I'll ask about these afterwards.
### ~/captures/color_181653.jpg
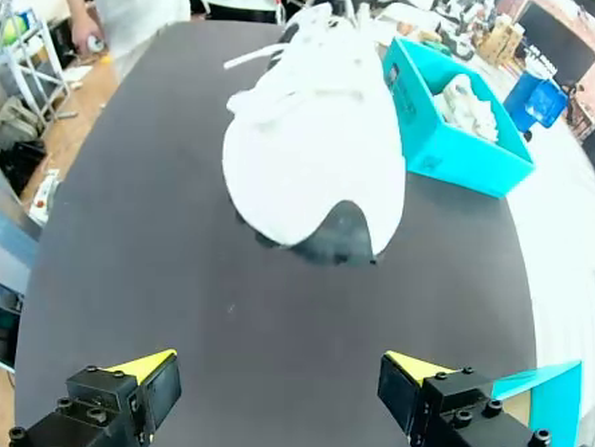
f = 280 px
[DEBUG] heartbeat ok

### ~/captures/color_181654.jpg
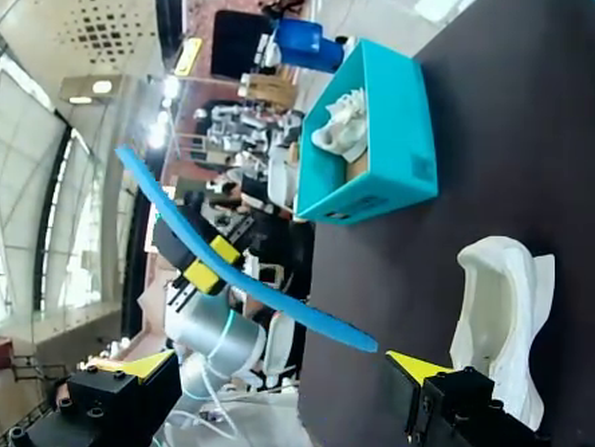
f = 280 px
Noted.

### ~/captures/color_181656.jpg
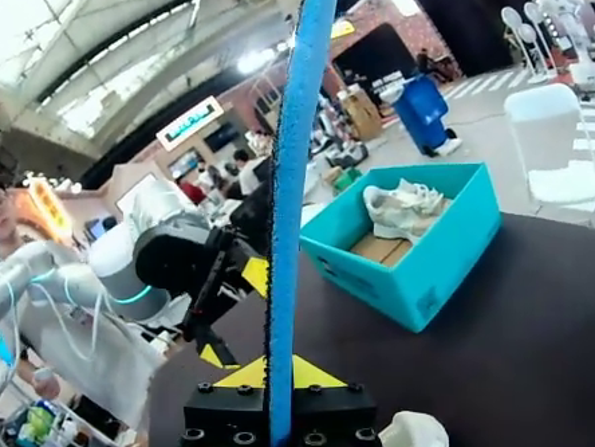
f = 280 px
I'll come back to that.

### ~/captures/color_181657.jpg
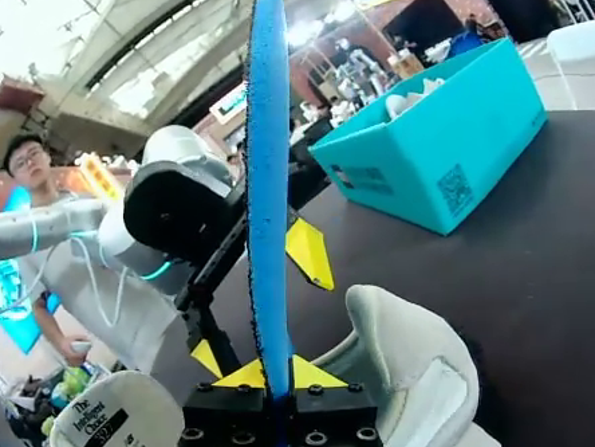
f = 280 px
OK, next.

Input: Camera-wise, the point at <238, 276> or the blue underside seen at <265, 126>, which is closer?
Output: the blue underside seen at <265, 126>
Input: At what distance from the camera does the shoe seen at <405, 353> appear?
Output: 93 millimeters
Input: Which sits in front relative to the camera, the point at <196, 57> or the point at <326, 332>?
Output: the point at <326, 332>
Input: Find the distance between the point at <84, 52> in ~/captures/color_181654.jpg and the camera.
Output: 4159 millimeters
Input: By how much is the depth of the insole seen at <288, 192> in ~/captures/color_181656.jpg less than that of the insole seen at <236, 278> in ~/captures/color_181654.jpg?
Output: 118 millimeters
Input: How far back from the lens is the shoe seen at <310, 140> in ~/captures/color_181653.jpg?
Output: 126 millimeters
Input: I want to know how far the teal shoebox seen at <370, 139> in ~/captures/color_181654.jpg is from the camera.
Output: 402 millimeters
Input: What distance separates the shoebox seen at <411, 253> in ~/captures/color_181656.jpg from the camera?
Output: 367 millimeters
